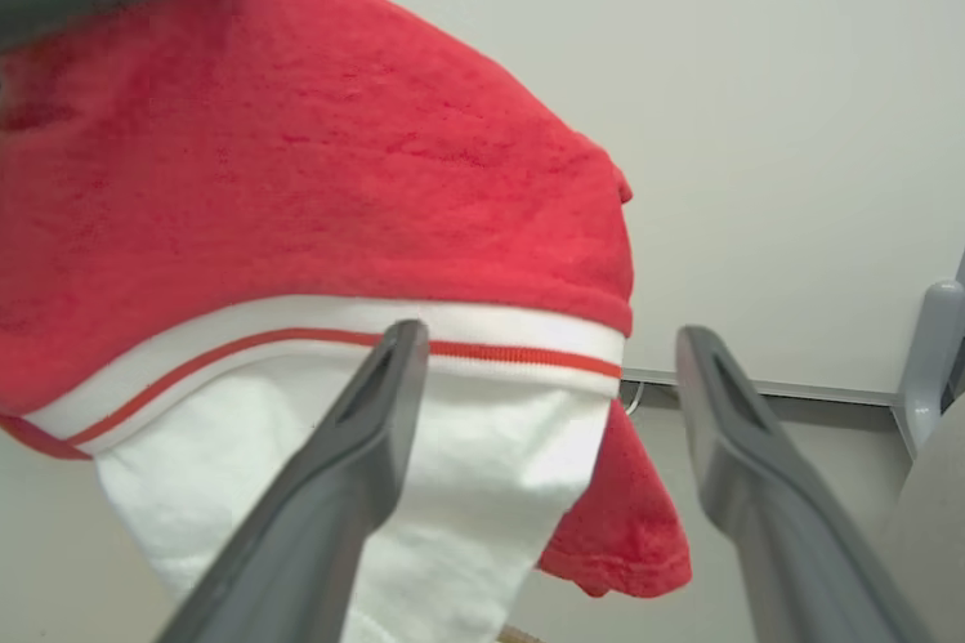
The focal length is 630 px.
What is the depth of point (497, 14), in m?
0.646
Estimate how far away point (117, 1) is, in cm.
10.8
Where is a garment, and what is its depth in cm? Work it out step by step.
Pixel: (284, 177)
Endpoints: (112, 501), (510, 76)
Apparent size = √((510 − 112)² + (501 − 76)²) = 582 px
Physical size ≈ 12.9 cm
Depth = focal length × physical size ÷ apparent size = 630 × 12.9 ÷ 582 = 14.0 cm
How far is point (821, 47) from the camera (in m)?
0.597
